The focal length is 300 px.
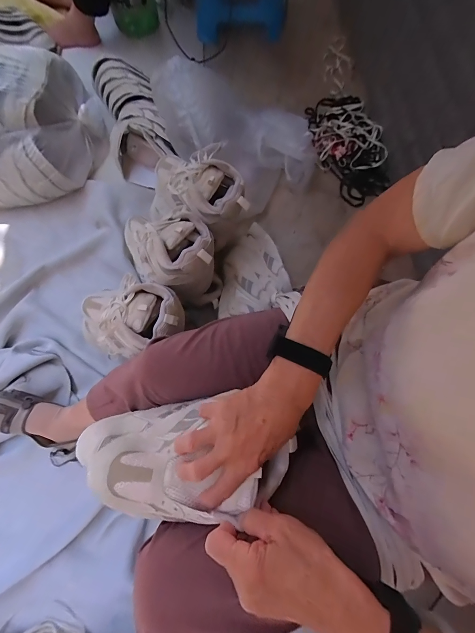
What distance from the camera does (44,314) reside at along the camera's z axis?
0.769m

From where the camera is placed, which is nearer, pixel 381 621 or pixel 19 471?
pixel 381 621

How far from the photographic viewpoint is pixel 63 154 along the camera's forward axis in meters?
0.796

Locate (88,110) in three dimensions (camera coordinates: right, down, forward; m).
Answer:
(-0.439, -0.609, 0.836)

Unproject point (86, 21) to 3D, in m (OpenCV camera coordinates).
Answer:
(-0.535, -1.051, 0.991)

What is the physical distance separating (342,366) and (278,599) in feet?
0.775

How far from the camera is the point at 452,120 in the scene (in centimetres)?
59.3

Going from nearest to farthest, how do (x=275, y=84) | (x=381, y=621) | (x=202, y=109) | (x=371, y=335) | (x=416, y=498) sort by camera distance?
(x=381, y=621)
(x=416, y=498)
(x=371, y=335)
(x=202, y=109)
(x=275, y=84)

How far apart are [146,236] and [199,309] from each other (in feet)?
0.850

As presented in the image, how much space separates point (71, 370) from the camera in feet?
2.437

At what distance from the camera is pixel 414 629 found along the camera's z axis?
23.9 cm

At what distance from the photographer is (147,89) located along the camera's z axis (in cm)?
81.9

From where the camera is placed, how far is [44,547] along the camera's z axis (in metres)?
0.671

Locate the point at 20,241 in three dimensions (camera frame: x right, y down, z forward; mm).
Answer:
(-625, -218, 840)

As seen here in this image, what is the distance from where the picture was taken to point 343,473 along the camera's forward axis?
0.377 m

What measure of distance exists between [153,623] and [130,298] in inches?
16.65

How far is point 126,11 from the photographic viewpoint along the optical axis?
991mm

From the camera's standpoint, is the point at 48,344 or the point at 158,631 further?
the point at 48,344

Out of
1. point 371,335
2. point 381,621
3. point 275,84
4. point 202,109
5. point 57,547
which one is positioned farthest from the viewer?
point 275,84

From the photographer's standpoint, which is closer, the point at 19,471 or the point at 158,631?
the point at 158,631

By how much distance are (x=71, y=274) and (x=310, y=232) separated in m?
0.686

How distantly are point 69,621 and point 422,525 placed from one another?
2.517 ft

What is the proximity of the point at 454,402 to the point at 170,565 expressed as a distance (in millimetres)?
309
